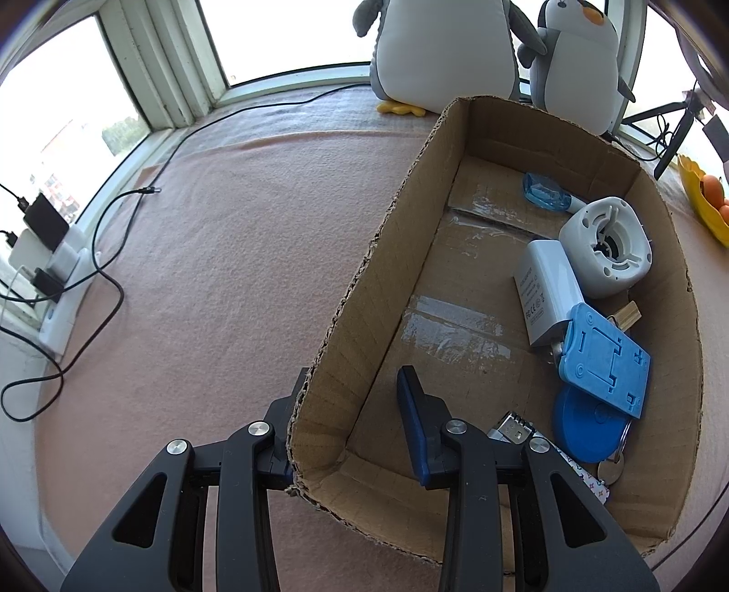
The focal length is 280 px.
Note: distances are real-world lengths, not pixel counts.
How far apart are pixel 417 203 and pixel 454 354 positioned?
0.251ft

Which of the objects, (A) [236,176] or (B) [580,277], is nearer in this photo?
(B) [580,277]

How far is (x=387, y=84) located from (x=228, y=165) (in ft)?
0.653

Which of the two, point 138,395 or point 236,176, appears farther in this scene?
point 236,176

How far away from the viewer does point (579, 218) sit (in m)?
0.112

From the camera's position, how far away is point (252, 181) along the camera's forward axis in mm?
228

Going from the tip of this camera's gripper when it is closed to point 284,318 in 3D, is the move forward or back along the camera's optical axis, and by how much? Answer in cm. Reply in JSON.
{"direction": "forward", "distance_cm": 2.8}

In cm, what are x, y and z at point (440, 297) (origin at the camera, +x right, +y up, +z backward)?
(4.4, 0.3, -15.0)

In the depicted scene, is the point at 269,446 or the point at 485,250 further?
the point at 485,250

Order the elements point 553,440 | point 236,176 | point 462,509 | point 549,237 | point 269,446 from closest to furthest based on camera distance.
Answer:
point 462,509
point 269,446
point 553,440
point 549,237
point 236,176

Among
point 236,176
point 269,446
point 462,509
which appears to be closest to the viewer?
point 462,509

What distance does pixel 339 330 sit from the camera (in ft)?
0.282

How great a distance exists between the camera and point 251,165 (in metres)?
0.243

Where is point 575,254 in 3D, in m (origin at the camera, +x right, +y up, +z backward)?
(0.114, 0.026, -0.115)

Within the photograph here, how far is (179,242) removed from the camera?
0.204 m

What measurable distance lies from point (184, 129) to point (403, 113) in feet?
1.241

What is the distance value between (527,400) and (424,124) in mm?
277

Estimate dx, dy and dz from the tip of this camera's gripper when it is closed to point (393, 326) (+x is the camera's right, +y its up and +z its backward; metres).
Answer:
(0.017, 0.023, -0.008)

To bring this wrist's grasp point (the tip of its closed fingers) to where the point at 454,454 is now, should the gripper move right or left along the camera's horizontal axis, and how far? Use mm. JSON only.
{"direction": "right", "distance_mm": 28}

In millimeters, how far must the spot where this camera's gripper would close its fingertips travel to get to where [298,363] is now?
36

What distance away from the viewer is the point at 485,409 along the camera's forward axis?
11.9cm

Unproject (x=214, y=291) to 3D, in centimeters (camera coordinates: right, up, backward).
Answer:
(-10.0, 0.8, -17.4)

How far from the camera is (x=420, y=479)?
0.068m

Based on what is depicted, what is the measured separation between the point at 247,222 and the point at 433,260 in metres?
0.143

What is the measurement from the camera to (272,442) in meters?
0.074

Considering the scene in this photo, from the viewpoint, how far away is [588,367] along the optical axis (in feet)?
0.288

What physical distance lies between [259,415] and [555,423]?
0.152m
